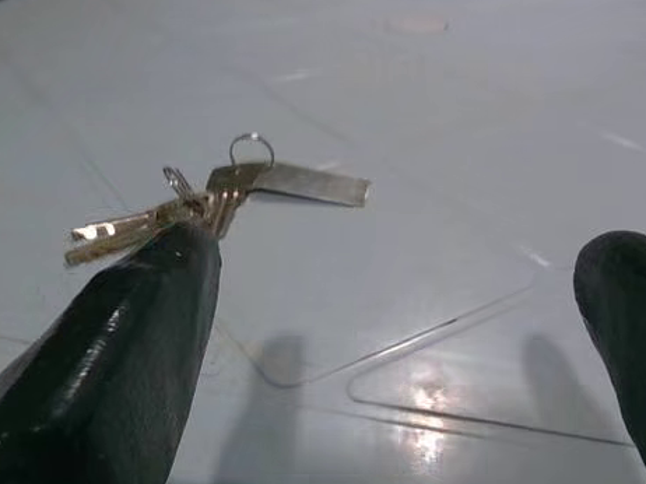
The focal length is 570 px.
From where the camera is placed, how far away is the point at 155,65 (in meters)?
0.39

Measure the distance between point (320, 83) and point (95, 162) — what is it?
14.3 centimetres

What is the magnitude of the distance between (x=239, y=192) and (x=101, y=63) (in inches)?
8.33

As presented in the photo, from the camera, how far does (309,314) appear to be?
18.9 cm

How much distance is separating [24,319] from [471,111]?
0.24 metres

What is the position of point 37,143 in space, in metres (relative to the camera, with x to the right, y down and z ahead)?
(-0.148, -0.051, 0.298)

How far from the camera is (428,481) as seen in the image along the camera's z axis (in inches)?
5.50

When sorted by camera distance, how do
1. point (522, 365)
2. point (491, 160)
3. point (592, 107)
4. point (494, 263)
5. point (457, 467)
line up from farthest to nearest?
1. point (592, 107)
2. point (491, 160)
3. point (494, 263)
4. point (522, 365)
5. point (457, 467)

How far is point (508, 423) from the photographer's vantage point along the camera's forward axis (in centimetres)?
15.1

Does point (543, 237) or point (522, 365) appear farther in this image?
point (543, 237)

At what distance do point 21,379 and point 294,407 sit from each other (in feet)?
0.35

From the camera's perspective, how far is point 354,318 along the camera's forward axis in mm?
186

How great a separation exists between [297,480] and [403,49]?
326 mm

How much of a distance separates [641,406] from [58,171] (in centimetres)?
26.4

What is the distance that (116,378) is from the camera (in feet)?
0.21

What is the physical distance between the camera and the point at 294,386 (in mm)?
166

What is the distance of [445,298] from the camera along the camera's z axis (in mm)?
190

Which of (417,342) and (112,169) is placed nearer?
(417,342)

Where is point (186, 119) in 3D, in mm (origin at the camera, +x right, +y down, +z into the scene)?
(-75, -67, 313)

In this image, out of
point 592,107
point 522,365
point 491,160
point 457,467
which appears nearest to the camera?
point 457,467

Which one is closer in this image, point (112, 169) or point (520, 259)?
point (520, 259)

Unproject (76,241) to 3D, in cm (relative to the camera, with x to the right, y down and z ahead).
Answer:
(-9.7, 0.0, 22.8)

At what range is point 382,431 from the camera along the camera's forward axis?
5.99 inches
